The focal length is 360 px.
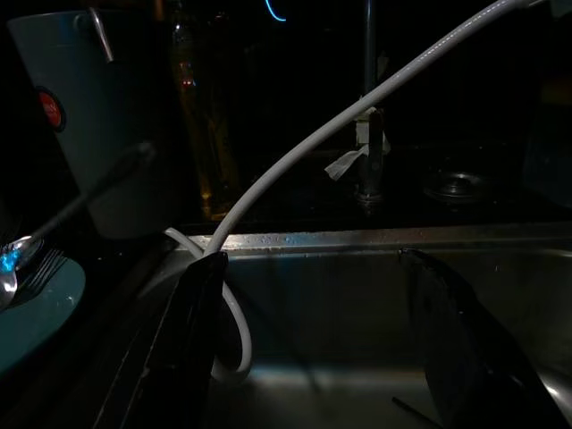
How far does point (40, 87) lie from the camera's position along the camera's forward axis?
0.362 m

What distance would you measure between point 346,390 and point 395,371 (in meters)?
0.068

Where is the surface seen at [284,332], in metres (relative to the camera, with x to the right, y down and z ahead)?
(-0.003, 0.168, 0.461)

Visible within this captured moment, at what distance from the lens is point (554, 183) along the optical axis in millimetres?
396

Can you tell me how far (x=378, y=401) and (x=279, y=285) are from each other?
0.638 ft

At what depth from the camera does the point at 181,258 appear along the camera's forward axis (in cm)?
43.4

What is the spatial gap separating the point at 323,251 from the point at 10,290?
1.014ft

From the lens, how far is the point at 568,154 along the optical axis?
0.375m

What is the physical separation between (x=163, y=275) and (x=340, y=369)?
26.1 centimetres

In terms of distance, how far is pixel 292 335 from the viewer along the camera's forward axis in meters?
0.462

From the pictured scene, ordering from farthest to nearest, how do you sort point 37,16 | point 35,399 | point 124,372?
1. point 37,16
2. point 35,399
3. point 124,372

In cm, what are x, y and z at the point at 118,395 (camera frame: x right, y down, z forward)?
(-2.9, 3.3, 6.1)

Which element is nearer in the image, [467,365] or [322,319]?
[467,365]

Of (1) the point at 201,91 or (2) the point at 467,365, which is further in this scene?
(1) the point at 201,91

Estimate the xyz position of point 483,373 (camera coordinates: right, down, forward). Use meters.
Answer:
(0.036, 0.031, 0.065)

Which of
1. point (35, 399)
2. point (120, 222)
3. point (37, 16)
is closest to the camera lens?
point (35, 399)

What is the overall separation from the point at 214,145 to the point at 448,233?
11.12 inches

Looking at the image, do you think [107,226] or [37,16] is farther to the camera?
[107,226]

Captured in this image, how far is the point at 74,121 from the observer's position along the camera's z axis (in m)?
0.371

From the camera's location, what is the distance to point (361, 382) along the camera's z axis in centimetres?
46.2

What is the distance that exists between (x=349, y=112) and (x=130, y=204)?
0.876ft

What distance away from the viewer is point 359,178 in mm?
439

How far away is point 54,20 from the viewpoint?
0.331m
